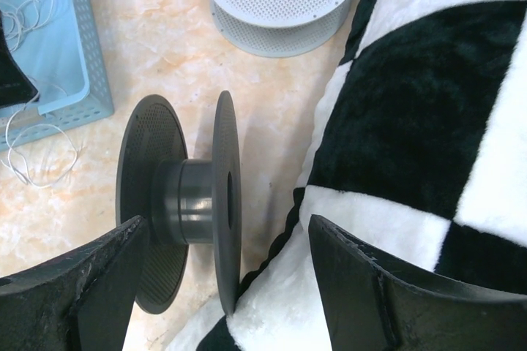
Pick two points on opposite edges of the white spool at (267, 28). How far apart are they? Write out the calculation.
Actual size: about 16.3 cm
Endpoints: (218, 28), (338, 28)
Size in the image = 338 - 218 = 120 px
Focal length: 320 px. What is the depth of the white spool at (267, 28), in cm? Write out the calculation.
Depth = focal length * actual size / size in the image = 320 * 16.3 / 120 = 43.5 cm
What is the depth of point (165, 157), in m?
0.29
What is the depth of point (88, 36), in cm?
40.7
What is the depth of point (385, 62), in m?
0.26
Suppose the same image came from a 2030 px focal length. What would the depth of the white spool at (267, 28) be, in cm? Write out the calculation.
Depth = focal length * actual size / size in the image = 2030 * 16.3 / 120 = 275.7 cm
